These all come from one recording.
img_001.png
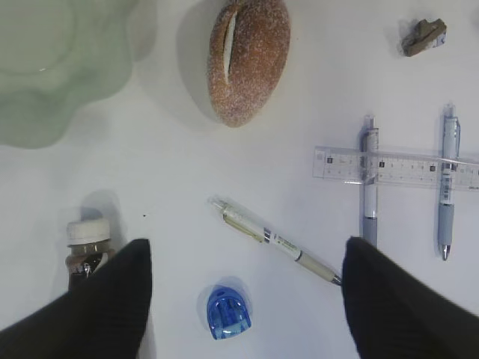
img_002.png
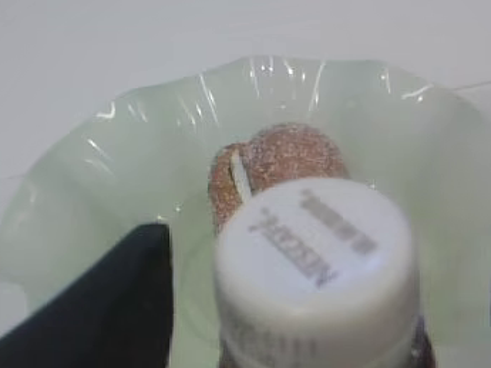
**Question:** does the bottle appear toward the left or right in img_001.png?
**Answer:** left

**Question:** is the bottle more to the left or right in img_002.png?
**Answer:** right

